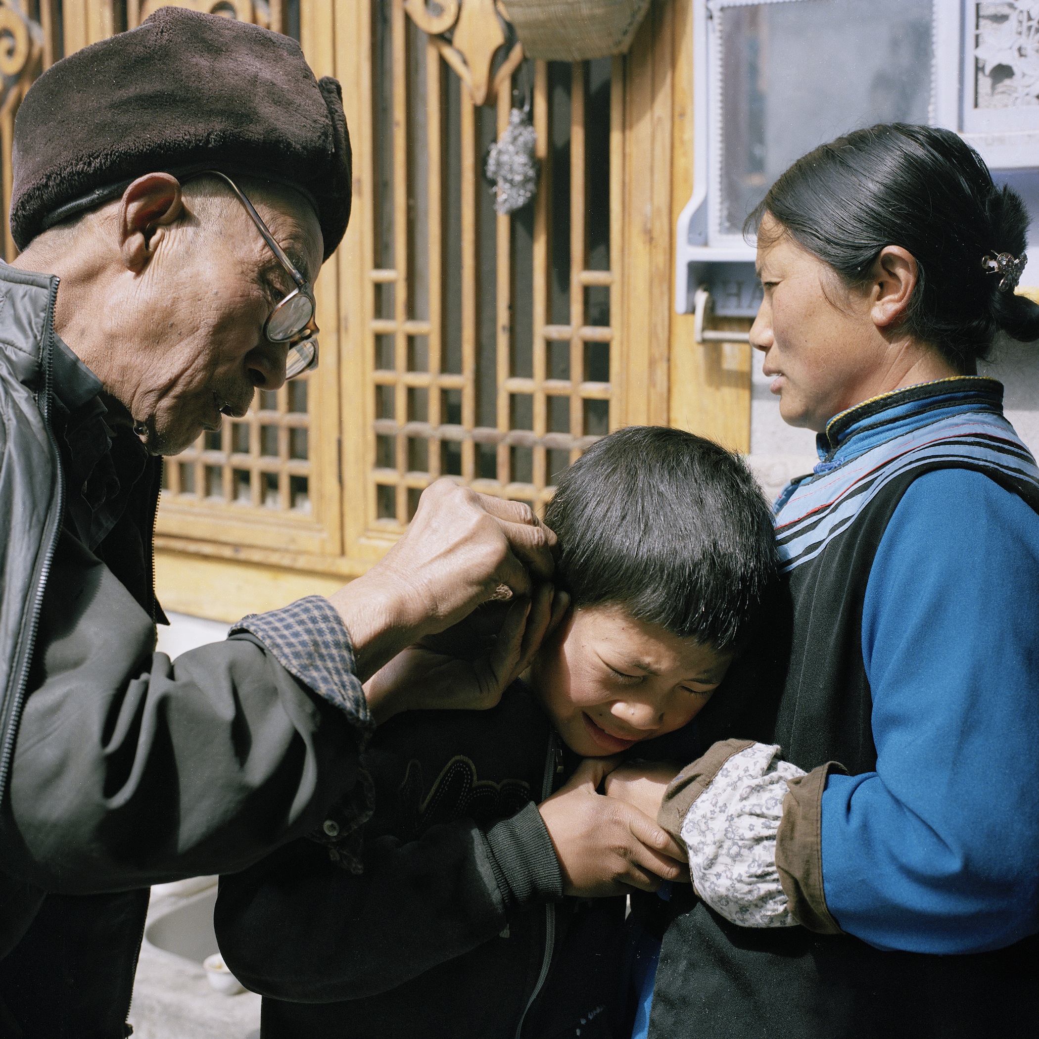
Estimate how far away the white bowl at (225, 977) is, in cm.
313.7
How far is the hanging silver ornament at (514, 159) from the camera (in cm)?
365.2
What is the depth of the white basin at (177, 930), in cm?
363.9
